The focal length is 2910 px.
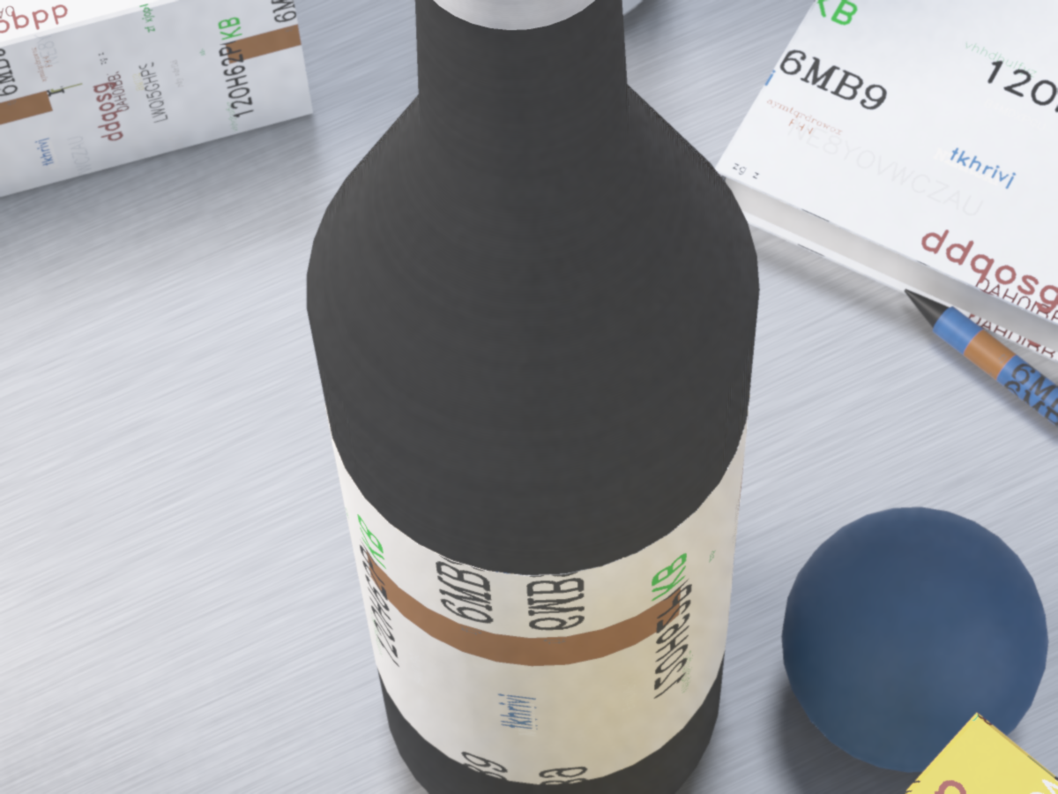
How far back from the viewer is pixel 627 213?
0.44m

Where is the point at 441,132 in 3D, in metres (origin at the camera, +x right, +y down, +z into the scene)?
(-0.013, -0.039, 0.426)

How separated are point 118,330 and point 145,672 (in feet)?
0.29

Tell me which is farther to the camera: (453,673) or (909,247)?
(909,247)

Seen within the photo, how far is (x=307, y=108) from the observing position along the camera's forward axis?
0.72 m

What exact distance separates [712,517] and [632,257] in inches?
3.37

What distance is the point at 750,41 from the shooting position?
729 mm

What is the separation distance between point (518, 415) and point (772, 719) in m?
0.21

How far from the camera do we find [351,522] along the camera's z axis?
541 mm

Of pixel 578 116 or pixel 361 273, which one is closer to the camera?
pixel 578 116

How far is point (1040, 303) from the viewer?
67.3cm

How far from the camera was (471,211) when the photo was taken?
0.44 meters

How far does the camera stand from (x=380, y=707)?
0.65 m

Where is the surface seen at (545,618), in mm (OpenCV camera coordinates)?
(3, 40, 521)

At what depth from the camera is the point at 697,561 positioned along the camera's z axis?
20.87 inches

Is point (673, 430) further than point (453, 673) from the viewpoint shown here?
No

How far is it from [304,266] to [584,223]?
0.891 feet

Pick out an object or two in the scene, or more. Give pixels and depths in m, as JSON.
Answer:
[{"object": "ball", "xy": [912, 635], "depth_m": 0.598}]
